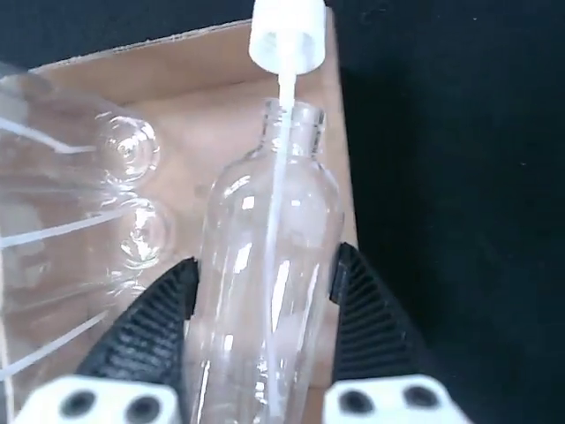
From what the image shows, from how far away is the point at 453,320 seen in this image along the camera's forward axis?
17.5cm

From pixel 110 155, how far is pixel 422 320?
172 millimetres

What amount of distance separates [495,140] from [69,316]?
0.215 m

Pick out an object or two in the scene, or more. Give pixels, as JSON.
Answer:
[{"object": "clear bottle", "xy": [265, 221]}]

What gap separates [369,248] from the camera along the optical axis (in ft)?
0.601

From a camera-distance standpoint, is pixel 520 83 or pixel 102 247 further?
pixel 102 247

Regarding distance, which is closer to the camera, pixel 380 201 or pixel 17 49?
pixel 380 201

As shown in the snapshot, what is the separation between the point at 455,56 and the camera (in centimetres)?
17.2

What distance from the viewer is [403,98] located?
0.178 metres

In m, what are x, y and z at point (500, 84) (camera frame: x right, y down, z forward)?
(0.093, -0.051, 0.168)

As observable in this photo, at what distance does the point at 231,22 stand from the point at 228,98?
35 millimetres

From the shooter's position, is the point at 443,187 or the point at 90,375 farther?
the point at 443,187

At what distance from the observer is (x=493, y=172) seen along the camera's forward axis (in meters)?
0.170

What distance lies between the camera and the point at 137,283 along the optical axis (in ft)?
0.682

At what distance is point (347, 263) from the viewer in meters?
0.122

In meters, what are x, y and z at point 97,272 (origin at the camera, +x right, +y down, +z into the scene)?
(-0.095, 0.035, 0.213)

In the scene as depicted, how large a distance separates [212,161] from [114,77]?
5.7 cm

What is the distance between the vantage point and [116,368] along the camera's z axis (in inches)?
3.34
